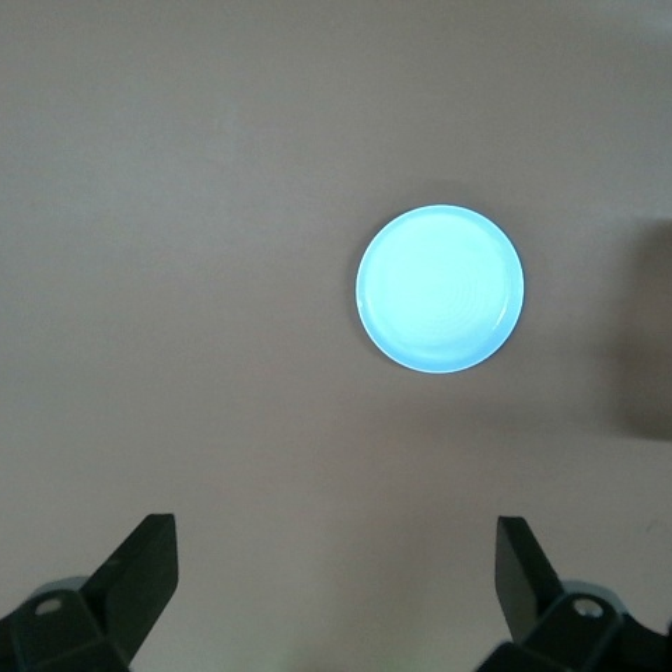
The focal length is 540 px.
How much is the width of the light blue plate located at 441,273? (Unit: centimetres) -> about 18.5 centimeters
